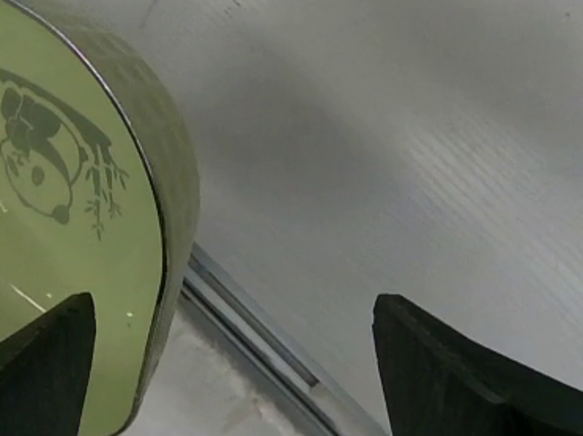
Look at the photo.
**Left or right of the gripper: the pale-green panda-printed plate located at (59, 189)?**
left

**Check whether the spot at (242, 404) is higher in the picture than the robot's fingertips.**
no

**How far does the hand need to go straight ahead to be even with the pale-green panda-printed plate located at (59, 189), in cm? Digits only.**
5.7

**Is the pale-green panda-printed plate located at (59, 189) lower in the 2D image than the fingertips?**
no

